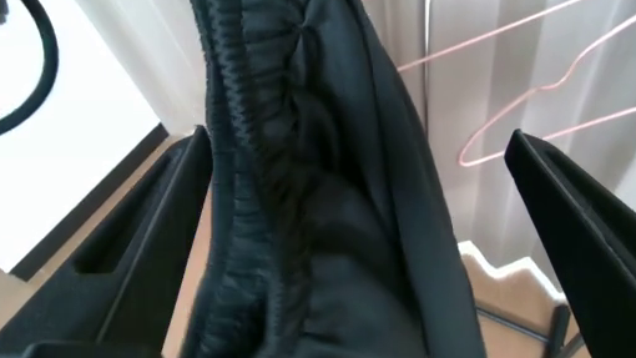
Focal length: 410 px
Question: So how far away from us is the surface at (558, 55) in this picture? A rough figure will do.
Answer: Roughly 26 inches.

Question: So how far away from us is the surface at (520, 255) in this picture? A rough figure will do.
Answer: Roughly 46 inches.

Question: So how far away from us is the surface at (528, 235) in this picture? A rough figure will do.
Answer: Roughly 43 inches.

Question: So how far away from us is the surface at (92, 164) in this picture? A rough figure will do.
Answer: Roughly 65 inches.

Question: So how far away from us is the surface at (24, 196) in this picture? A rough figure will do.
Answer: Roughly 60 inches.

